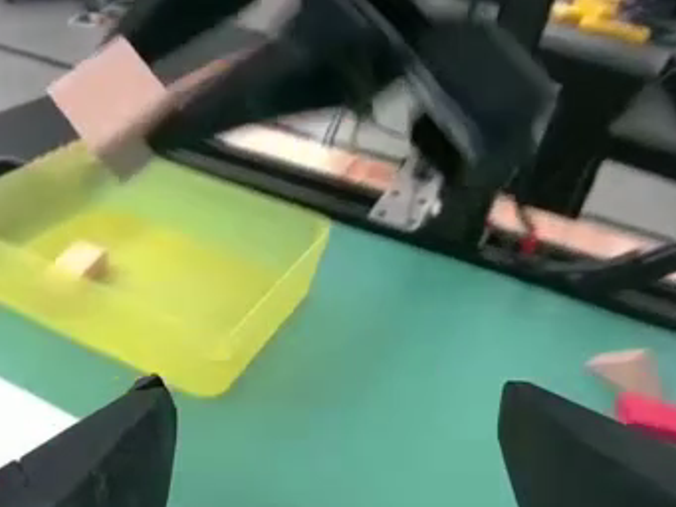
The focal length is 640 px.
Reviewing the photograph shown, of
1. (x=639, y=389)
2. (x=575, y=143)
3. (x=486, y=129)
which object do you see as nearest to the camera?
(x=486, y=129)

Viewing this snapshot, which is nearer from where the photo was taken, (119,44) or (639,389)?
(119,44)

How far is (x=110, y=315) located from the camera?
1.407 feet

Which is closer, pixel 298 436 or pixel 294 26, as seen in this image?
pixel 294 26

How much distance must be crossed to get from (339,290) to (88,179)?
26.5cm

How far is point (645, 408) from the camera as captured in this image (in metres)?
0.499

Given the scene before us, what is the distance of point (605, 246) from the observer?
0.712 meters

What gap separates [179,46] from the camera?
22.3cm

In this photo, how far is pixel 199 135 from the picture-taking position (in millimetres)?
203

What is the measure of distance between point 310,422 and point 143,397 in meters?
0.354

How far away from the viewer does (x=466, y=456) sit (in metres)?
0.437

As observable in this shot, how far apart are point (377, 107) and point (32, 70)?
3457 millimetres

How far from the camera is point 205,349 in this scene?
0.408m

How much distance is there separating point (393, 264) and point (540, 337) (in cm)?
14.8

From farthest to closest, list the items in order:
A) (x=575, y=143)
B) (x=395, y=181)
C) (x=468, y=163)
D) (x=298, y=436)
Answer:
(x=575, y=143) → (x=395, y=181) → (x=298, y=436) → (x=468, y=163)

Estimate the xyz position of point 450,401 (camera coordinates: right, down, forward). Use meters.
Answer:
(0.083, 0.110, 0.480)

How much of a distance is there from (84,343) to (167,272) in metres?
0.112

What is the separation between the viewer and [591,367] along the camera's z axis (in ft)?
1.789

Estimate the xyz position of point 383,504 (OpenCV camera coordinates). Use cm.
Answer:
(2.8, 15.5, 39.1)

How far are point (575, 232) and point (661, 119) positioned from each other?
387mm

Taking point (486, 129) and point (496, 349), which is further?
point (496, 349)

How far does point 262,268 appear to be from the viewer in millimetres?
575

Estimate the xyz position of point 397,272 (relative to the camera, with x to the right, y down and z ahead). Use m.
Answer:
(0.054, 0.018, 0.613)
